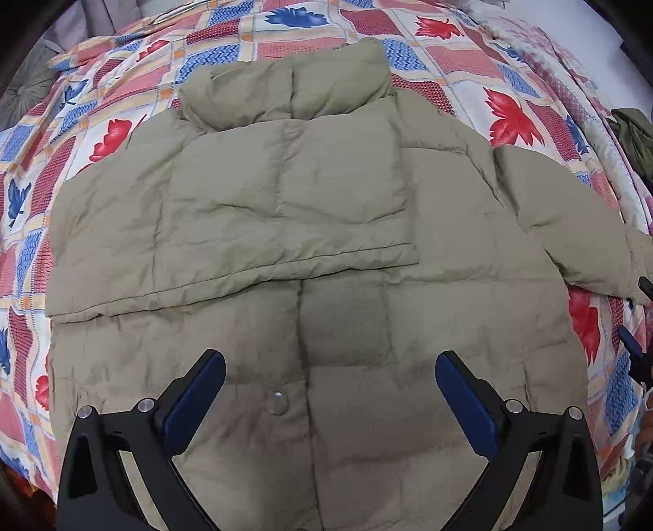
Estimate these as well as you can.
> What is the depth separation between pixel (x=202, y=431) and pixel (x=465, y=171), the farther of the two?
My estimate is 7 centimetres.
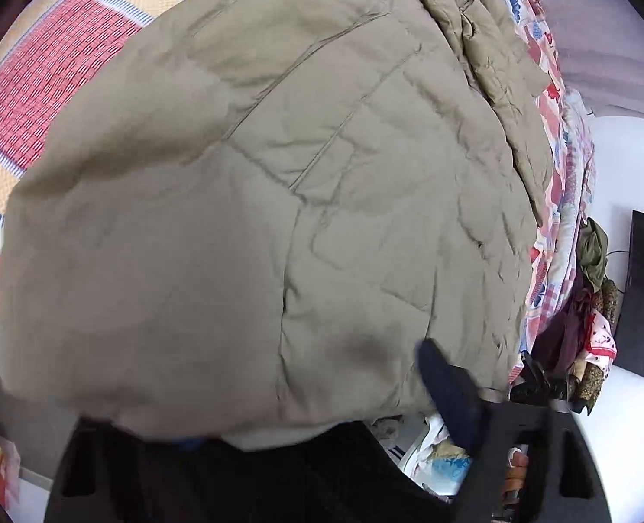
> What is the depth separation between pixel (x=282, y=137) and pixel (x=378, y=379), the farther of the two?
My estimate is 3 centimetres.
